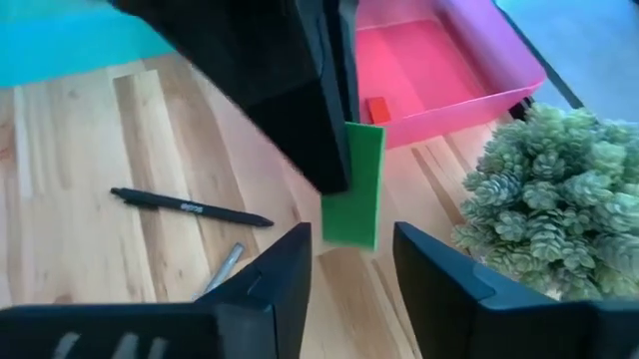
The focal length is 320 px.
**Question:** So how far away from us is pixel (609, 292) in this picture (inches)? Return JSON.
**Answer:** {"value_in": 7.6}

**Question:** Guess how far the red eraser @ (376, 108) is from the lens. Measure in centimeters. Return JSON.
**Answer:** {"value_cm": 35.2}

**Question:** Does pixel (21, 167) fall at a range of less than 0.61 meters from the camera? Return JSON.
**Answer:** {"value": true}

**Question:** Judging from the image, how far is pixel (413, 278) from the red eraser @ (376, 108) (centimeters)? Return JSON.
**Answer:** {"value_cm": 28.6}

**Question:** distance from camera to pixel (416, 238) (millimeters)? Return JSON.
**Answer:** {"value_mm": 92}

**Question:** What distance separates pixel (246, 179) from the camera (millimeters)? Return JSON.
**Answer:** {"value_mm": 309}

